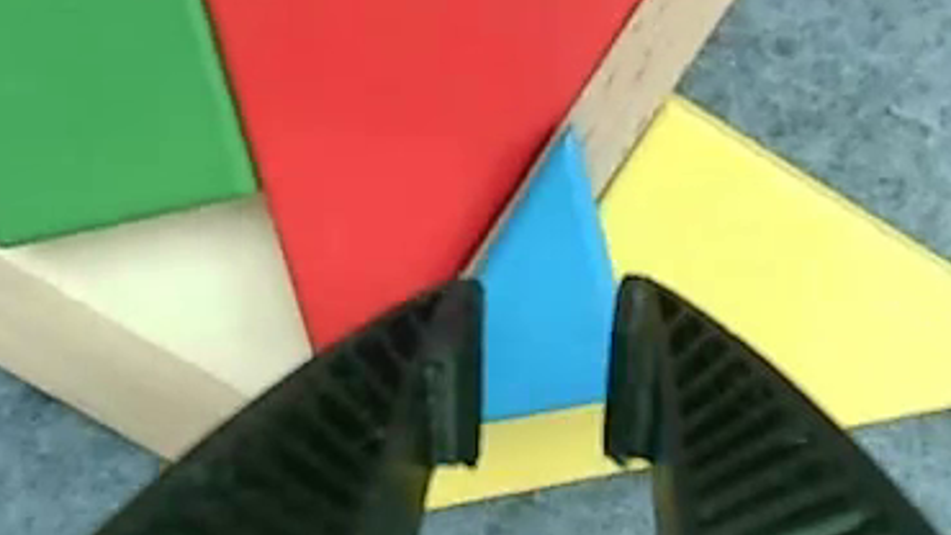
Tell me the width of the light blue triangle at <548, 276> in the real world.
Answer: 1.7 cm.
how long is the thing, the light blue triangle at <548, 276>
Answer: 3.1 cm.
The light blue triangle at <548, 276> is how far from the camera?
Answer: 14.1 cm.
